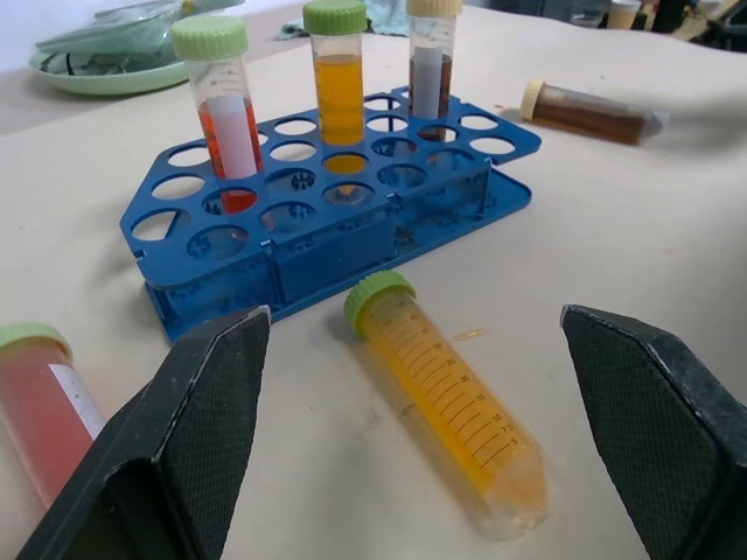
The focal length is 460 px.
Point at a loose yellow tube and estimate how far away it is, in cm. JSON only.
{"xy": [449, 398], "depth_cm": 16.5}
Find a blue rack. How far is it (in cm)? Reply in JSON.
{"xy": [340, 223], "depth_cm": 21.7}
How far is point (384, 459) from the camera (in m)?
0.171
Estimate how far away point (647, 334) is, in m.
0.074
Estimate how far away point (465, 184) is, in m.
0.274
